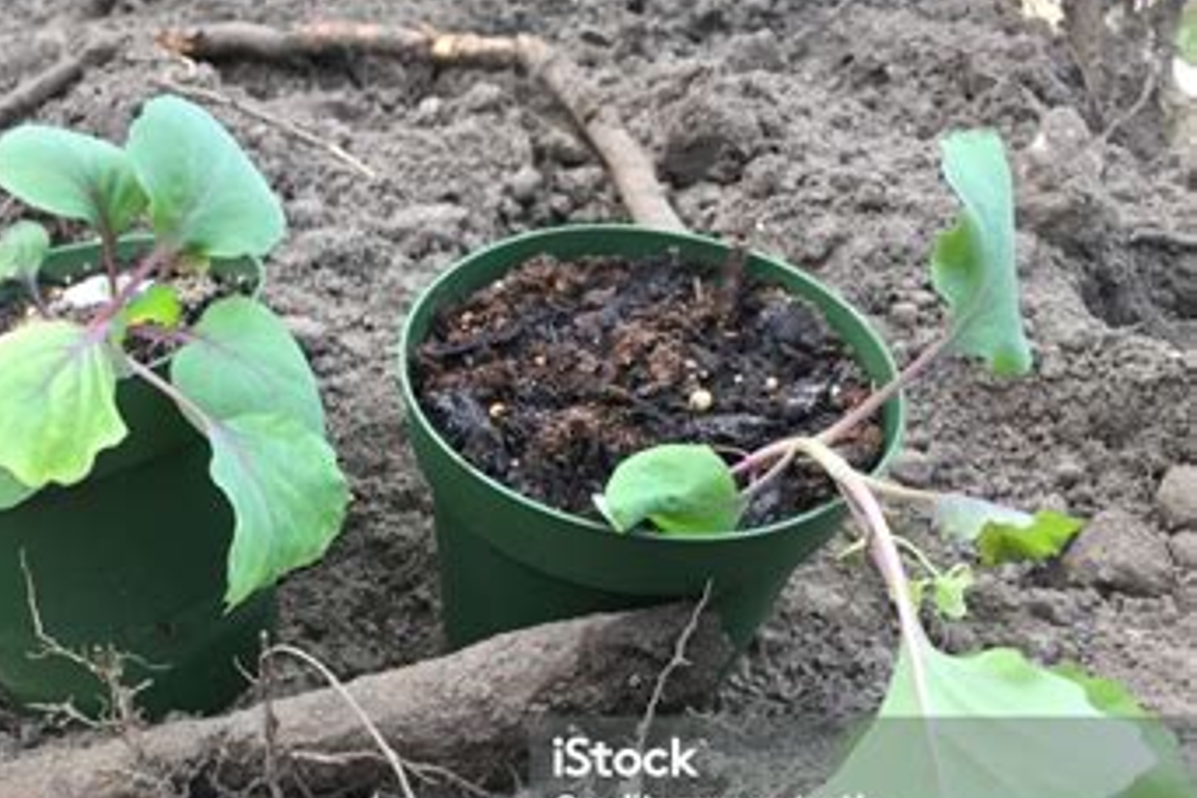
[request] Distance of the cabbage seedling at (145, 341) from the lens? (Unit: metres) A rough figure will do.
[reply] Approximately 0.44 metres
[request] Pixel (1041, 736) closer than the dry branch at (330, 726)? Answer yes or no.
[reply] Yes
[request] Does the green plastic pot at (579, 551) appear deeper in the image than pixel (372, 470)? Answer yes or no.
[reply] No
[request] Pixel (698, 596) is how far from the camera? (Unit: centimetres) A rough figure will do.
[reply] Approximately 42 centimetres
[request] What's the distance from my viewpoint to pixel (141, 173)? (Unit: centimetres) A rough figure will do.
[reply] Approximately 42 centimetres
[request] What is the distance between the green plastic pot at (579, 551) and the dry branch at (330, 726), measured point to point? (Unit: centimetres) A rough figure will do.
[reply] Approximately 7 centimetres
